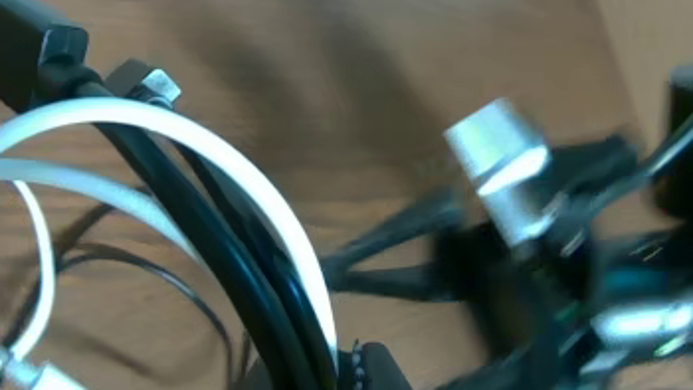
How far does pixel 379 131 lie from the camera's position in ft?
1.78

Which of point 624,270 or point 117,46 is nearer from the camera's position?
point 624,270

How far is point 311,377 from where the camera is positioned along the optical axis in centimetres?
7.8

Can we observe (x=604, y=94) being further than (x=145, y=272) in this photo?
Yes

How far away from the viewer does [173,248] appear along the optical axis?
384 mm

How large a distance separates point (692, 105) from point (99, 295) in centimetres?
29.8

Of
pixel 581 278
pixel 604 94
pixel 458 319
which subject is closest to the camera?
pixel 581 278

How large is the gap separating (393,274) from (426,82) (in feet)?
1.03

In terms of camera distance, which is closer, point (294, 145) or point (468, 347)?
point (294, 145)

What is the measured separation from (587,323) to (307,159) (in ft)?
0.88

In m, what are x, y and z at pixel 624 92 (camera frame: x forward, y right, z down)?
(0.939, 0.404, -0.151)

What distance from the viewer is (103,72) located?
0.38 metres

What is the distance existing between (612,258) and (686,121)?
0.206 feet

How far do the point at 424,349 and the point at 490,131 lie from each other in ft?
1.03

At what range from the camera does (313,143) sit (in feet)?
1.59

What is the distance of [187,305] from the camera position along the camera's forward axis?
38.2 cm

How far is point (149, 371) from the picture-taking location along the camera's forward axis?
1.171 ft

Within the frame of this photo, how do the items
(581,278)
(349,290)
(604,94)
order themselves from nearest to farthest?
(581,278)
(349,290)
(604,94)

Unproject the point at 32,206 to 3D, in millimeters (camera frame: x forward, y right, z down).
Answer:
(317, -157, 6)

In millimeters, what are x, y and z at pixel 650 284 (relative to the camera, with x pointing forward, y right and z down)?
(268, 123, 36)

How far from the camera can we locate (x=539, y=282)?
25.7cm

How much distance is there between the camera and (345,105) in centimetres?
52.0

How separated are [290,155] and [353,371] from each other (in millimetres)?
388
